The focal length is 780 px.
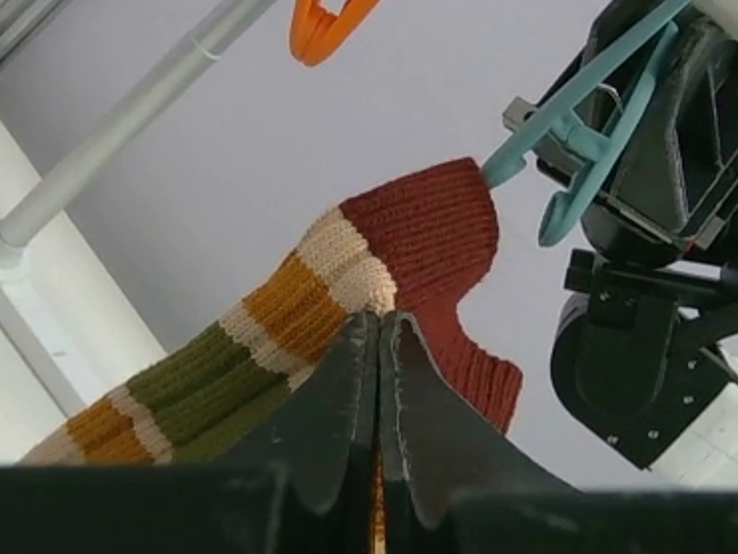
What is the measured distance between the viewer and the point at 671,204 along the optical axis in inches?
8.75

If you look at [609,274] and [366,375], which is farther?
[609,274]

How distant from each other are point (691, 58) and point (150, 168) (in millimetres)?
622

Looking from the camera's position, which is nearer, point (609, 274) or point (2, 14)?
point (609, 274)

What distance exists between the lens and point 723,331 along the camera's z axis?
322mm

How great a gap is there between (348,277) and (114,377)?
518 mm

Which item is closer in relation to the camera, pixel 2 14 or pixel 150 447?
pixel 150 447

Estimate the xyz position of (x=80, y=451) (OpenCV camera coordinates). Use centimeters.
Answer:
(-6.2, 3.8, 17.1)

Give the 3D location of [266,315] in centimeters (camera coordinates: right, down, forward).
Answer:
(-2.1, 0.8, 16.4)

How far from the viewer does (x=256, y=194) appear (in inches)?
28.04

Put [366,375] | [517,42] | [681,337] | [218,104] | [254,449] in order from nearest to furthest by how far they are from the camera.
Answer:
[254,449] → [366,375] → [681,337] → [517,42] → [218,104]

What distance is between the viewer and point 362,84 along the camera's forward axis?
66.8 centimetres

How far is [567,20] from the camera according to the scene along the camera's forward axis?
2.021 ft

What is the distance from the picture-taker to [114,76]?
716mm

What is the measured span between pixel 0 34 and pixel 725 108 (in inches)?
26.84

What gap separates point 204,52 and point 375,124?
0.227m

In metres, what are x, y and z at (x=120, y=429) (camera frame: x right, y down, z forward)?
(-0.053, 0.033, 0.170)

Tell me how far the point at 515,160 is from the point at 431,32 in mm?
495

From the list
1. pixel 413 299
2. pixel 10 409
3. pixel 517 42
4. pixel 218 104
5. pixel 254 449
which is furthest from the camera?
pixel 218 104

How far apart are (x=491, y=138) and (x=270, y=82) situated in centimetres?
20.3

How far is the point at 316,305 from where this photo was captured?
0.159 m

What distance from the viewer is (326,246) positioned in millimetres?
160

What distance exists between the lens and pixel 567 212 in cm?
18.0
